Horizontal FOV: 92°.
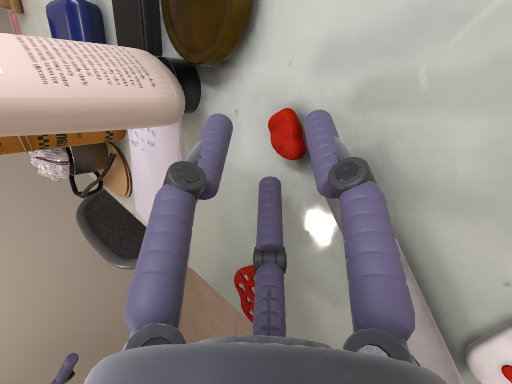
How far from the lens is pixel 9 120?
122 millimetres

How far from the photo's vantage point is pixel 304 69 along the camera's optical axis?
14.2cm

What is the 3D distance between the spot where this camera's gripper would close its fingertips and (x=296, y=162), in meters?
0.040

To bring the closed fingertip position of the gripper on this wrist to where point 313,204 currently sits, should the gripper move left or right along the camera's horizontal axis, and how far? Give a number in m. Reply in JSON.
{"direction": "right", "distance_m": 0.031}

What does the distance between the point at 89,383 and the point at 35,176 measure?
1826mm

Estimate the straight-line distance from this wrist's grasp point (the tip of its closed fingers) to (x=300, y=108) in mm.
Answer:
45

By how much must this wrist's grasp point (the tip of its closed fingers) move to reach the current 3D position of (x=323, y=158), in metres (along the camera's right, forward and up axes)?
(0.019, -0.034, -0.004)

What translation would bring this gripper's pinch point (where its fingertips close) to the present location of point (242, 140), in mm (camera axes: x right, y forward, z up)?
(-17, 63, 23)

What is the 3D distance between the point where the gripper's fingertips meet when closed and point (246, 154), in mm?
66

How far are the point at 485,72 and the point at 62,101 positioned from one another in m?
0.194

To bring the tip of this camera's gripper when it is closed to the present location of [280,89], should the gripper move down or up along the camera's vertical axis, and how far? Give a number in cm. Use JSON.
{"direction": "up", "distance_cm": 4.8}

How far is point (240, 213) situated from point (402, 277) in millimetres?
164

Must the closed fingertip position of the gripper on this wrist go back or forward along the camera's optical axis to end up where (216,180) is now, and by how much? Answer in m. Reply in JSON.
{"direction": "back", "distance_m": 0.034}

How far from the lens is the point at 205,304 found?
202.2cm

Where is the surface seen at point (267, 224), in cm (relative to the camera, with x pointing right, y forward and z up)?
(0.6, 12.8, -1.7)

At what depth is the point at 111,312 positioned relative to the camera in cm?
210.4

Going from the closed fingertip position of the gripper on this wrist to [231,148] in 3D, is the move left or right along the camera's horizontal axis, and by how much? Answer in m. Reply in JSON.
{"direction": "left", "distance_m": 0.026}

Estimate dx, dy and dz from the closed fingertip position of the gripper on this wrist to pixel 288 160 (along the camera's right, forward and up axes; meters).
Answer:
(0.015, 0.038, 0.004)

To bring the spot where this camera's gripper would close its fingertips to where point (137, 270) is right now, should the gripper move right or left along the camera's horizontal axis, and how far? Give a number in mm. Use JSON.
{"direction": "left", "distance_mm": 38}

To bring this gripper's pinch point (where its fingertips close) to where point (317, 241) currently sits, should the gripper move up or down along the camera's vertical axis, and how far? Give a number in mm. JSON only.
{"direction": "down", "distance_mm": 50}
